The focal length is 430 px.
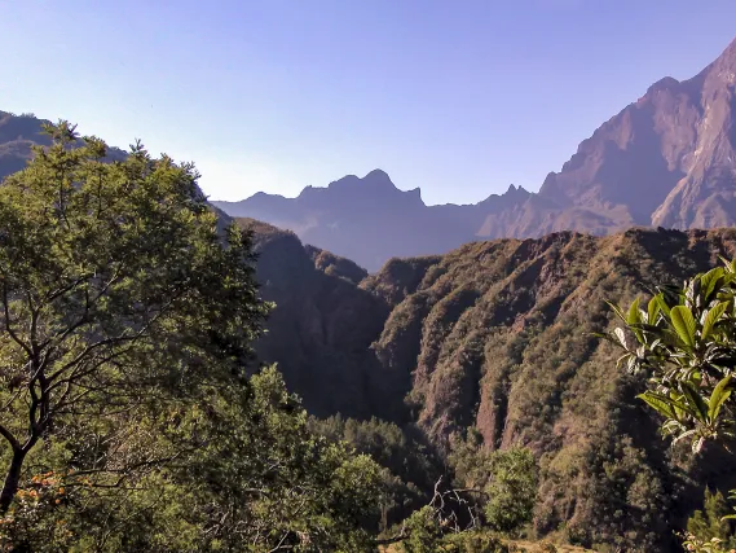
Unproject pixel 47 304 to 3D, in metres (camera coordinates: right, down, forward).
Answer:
(-5.60, 0.50, 7.48)

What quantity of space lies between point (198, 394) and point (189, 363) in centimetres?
61

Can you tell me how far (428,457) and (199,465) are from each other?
2393 inches

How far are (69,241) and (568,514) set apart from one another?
173 ft

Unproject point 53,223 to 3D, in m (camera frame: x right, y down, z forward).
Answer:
(-5.35, -0.90, 7.30)

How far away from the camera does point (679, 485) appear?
43.1 m

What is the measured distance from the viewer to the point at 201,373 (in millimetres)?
8055

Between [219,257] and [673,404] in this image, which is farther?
[219,257]

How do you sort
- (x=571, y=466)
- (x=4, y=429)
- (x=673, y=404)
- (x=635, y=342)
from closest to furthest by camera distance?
1. (x=673, y=404)
2. (x=635, y=342)
3. (x=4, y=429)
4. (x=571, y=466)

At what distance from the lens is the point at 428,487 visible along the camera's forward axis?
56.5m

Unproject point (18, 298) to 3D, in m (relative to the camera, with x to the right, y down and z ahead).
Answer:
(-6.34, 0.40, 7.77)

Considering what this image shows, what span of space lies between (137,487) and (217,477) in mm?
1408

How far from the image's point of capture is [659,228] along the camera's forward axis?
69.8 meters

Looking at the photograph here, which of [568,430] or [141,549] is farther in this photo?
[568,430]

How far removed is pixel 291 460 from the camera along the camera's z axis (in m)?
9.58

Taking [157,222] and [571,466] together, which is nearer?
[157,222]

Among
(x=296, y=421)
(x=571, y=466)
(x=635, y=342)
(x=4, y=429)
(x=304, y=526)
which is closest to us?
(x=635, y=342)

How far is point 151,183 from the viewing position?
25.5ft

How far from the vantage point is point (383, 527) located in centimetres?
3894

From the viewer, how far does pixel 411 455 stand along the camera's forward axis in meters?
61.1

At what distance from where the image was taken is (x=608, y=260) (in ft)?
221

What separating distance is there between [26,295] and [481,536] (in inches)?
593

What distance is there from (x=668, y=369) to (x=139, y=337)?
765 centimetres
